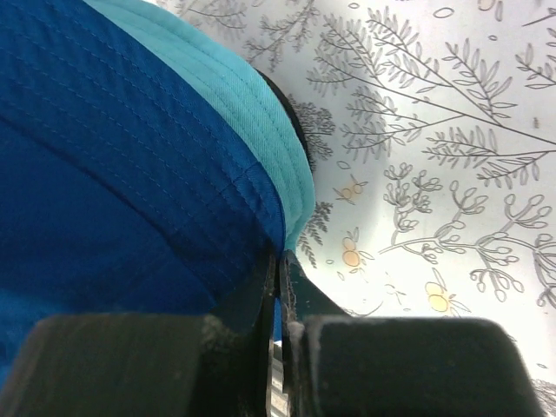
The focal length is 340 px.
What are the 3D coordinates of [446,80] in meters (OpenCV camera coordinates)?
(0.075, -0.060, 0.152)

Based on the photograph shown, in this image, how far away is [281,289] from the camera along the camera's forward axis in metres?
0.103

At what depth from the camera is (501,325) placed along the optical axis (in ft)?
0.538

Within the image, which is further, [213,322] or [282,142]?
[282,142]

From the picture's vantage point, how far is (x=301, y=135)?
0.221 m

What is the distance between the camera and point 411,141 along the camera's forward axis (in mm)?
172

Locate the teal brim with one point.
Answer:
(234,87)

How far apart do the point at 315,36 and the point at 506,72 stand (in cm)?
10.3

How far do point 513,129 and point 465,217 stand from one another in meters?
0.044

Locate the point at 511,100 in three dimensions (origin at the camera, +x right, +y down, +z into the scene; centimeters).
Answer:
(9.4, -4.6, 13.7)

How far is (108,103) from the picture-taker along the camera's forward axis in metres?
0.112

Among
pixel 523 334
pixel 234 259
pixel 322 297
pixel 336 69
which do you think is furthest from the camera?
pixel 336 69

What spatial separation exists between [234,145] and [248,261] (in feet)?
0.156

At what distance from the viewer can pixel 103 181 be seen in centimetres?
11.9

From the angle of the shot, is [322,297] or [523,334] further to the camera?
[523,334]

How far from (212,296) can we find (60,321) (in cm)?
10.9

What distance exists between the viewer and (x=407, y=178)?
179mm

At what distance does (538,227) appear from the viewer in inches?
5.59
